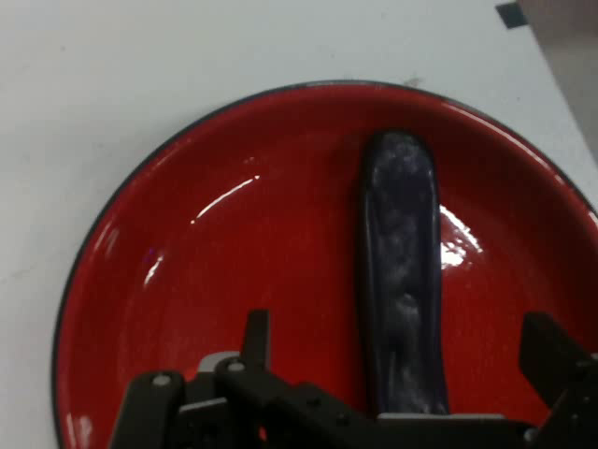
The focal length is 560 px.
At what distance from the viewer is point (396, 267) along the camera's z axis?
10.23 inches

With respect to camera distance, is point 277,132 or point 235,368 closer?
point 235,368

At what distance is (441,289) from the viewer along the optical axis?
264 mm

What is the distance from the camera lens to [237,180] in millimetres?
290

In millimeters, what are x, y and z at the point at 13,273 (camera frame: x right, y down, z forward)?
(-146, 25, 291)

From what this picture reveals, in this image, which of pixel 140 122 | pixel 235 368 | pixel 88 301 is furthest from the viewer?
pixel 140 122

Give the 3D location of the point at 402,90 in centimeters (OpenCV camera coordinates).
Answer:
(4.8, -6.3, 26.8)

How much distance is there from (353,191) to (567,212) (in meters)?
0.10

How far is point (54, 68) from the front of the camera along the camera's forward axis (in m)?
0.33

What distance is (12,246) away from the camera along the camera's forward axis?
29.5 centimetres

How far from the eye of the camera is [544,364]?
0.15 m

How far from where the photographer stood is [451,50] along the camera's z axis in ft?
1.05

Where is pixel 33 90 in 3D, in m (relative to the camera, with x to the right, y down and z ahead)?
(-0.151, -0.076, 0.324)

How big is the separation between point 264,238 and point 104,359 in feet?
0.31

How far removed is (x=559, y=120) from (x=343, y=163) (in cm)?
11.8

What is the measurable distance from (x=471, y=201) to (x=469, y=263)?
0.103 ft

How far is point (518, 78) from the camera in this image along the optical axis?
312 millimetres

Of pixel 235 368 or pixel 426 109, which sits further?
pixel 426 109

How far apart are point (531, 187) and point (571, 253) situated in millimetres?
35

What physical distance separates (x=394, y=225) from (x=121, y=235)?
0.13 metres

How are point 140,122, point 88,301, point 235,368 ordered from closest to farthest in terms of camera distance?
point 235,368 → point 88,301 → point 140,122

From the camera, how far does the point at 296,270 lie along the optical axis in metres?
0.28

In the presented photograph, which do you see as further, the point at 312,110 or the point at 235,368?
the point at 312,110
